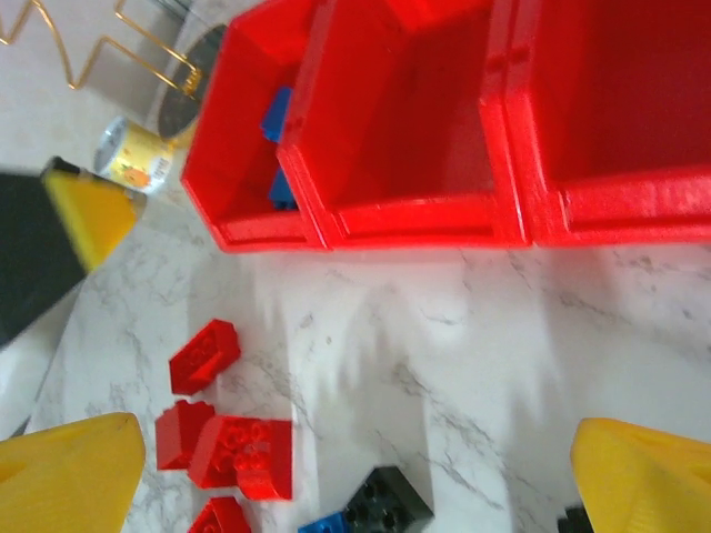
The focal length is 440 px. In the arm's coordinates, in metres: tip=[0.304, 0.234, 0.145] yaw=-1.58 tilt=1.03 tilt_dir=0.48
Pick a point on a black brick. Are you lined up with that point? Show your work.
Black brick: at (384, 500)
Going straight down, the gripper lands at: (548, 454)
Gap right in the image ~ -0.073 m
Gap up in the image ~ -0.020 m
Image right, in the arm's axes = (cos(yaw), sin(yaw)) = (cos(-1.58), sin(-1.58)) = (-0.009, -1.000)
Image up, in the arm's axes = (-sin(yaw), cos(yaw)) = (1.000, -0.009)
Move = gap right * image right + gap up * image up = -0.073 * (-0.009, -1.000) + (-0.020) * (1.000, -0.009) = (-0.019, 0.073) m
New position = tip + move = (0.304, 0.234) + (-0.019, 0.073) = (0.285, 0.307) m
Distance to move = sqrt((-0.019)**2 + 0.073**2) = 0.075 m
Lined up (within 0.02 m)? 0.075 >= 0.02, so no
